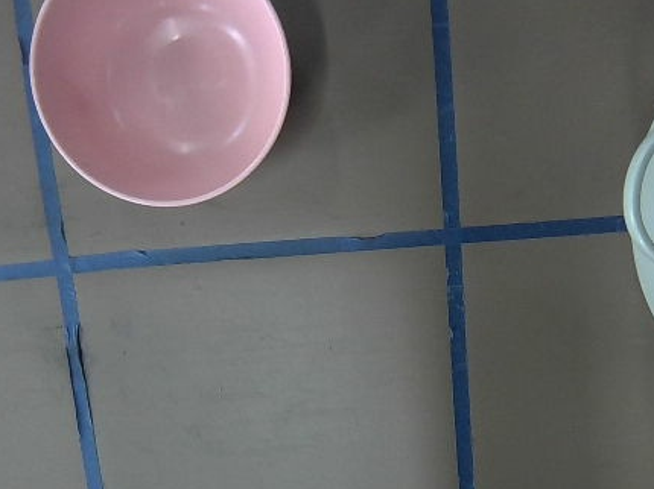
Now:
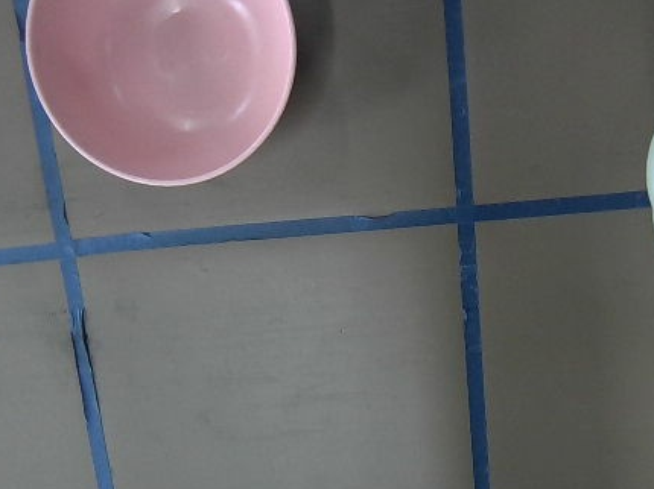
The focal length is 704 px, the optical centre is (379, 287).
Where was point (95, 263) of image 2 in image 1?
[91, 280]
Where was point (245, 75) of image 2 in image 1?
[241, 100]
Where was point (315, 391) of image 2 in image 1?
[305, 406]
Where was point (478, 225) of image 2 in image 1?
[465, 247]
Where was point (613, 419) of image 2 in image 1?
[595, 436]
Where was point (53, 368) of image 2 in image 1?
[48, 382]
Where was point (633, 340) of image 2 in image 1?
[614, 360]
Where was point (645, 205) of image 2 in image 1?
[624, 230]
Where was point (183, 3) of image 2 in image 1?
[182, 31]
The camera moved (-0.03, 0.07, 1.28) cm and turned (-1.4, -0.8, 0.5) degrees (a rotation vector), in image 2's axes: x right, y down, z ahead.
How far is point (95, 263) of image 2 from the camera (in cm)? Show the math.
Match in image 1: (91, 280)
Lens distortion: small
Corrected for the turn = (91, 280) rotated by (1.4, 0.8, -0.5) degrees = (102, 265)
Parallax in x = 102 − 95 = 7 px, too small to triangulate
Estimated depth ≈ 42.6 cm
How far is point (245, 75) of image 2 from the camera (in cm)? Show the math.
Match in image 1: (241, 100)
Lens distortion: small
Corrected for the turn = (241, 100) rotated by (1.4, 0.8, -0.5) degrees = (249, 83)
Parallax in y = 83 − 75 = 8 px, too small to triangulate
Estimated depth ≈ 39.0 cm
